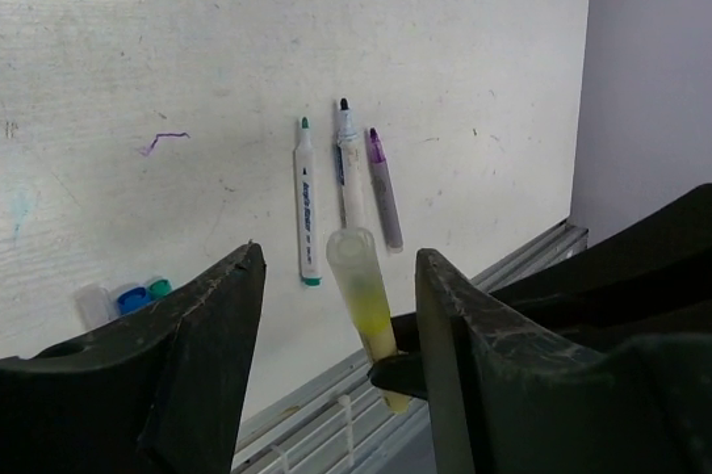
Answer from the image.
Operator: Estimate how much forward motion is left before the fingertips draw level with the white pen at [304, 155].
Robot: 0.143 m.
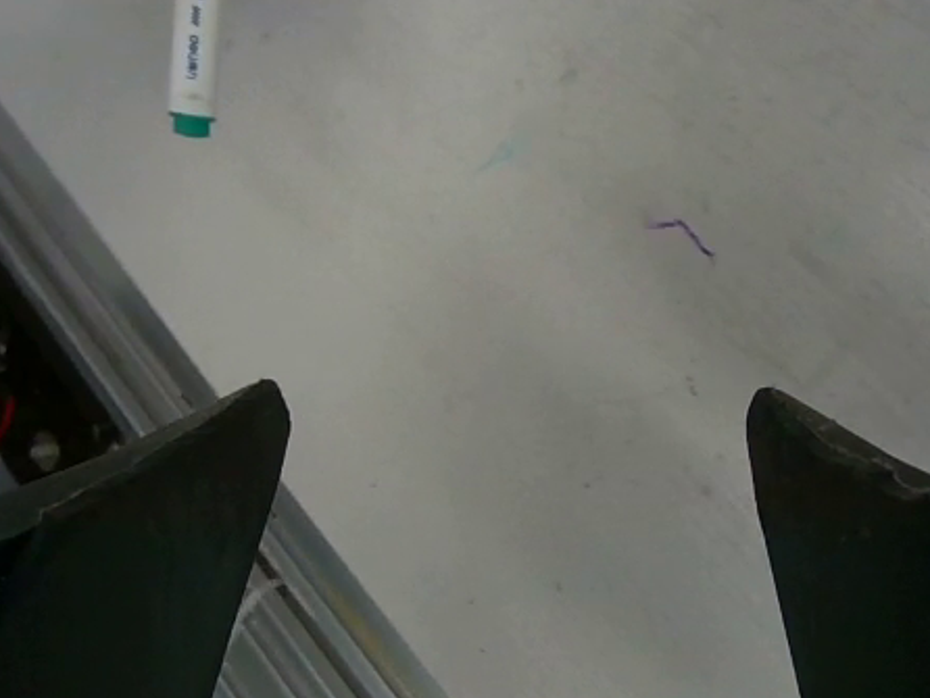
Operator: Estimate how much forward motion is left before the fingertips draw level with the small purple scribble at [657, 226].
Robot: 0.109 m.
